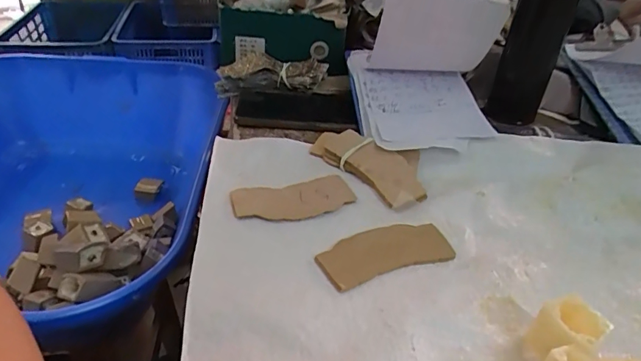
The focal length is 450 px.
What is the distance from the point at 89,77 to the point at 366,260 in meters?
0.725

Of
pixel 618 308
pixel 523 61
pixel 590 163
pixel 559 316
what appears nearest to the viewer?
pixel 559 316

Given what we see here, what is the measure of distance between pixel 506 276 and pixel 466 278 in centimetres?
3.2

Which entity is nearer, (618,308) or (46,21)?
(618,308)

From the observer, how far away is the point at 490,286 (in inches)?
13.48

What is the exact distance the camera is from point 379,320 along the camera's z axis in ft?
1.014

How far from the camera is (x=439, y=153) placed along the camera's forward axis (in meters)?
0.477

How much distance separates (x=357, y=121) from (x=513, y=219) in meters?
0.192

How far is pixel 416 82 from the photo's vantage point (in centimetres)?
56.9

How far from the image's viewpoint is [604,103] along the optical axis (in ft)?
1.967

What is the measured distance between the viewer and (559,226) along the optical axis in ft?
1.382

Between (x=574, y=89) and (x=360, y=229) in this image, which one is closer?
(x=360, y=229)

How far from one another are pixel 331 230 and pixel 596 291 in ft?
0.703

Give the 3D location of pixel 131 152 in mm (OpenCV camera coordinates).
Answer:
(-364, -53, 873)

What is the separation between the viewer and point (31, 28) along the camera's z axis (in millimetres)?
2014

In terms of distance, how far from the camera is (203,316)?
0.313 metres

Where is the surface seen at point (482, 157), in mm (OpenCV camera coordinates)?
(174, -24, 485)

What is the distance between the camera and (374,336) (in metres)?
0.297

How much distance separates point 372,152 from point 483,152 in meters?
0.125

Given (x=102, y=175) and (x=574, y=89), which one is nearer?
(x=574, y=89)

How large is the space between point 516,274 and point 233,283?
220mm

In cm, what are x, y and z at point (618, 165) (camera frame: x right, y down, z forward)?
(32.1, -1.6, 48.8)

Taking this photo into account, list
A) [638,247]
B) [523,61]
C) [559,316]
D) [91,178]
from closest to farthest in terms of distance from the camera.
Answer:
1. [559,316]
2. [638,247]
3. [523,61]
4. [91,178]
